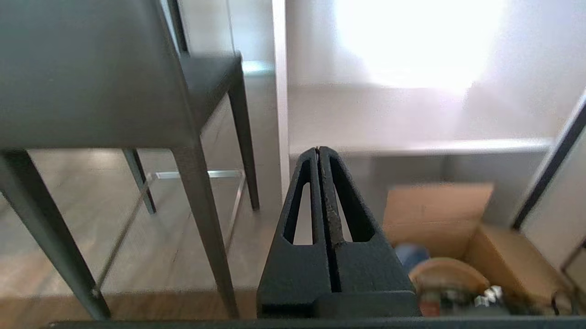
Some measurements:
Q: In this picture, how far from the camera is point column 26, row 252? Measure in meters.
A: 0.916 m.
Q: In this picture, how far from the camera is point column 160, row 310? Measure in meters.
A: 0.764 m.
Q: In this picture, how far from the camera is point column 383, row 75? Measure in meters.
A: 0.792 m.
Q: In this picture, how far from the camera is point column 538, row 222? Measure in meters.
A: 0.631 m.
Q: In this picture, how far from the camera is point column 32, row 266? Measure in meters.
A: 0.879 m.
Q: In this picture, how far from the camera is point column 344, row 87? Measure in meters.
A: 0.788 m.
